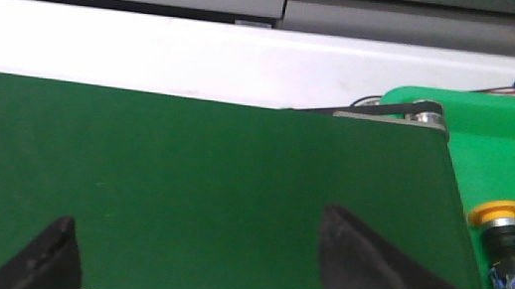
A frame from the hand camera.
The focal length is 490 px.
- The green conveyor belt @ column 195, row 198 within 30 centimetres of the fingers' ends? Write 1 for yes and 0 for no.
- 1
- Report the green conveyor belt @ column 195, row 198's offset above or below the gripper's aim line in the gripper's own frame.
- down 8.0 centimetres
